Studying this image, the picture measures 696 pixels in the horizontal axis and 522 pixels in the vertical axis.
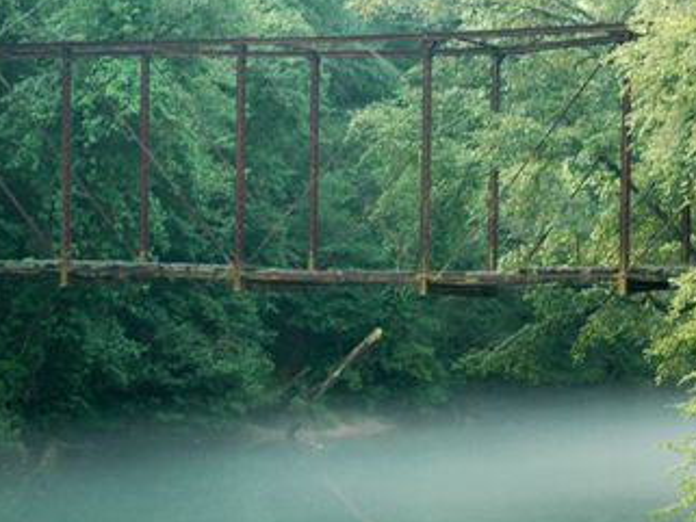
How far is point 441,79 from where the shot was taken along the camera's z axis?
129 feet

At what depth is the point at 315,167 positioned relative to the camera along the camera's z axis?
103ft

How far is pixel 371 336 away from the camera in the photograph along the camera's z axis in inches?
1526

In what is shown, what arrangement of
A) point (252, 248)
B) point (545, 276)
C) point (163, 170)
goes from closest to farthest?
1. point (545, 276)
2. point (163, 170)
3. point (252, 248)

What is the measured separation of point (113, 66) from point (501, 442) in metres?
14.6

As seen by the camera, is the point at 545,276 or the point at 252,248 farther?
the point at 252,248

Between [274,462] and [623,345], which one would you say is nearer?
[274,462]

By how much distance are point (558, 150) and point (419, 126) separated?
19.7ft

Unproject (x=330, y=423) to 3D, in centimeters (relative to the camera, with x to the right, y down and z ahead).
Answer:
(-42, 394, 4276)

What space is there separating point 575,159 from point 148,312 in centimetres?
1075

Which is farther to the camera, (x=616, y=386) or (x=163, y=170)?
(x=616, y=386)

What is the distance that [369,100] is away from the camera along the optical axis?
50167 mm

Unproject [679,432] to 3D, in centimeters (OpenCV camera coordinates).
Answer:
(818, 423, 4383)

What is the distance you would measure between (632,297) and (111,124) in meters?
10.4

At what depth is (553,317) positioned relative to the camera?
34816 mm

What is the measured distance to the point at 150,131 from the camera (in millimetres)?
34543

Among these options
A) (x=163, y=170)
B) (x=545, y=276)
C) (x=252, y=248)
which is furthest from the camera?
(x=252, y=248)

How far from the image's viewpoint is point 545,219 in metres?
31.6

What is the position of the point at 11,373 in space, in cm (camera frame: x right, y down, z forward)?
(-657, 220, 3434)

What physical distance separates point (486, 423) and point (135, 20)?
1659 cm

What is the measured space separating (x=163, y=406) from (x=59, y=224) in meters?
4.99

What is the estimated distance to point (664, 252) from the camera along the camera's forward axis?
3014 centimetres

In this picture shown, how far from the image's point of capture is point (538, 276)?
27654mm
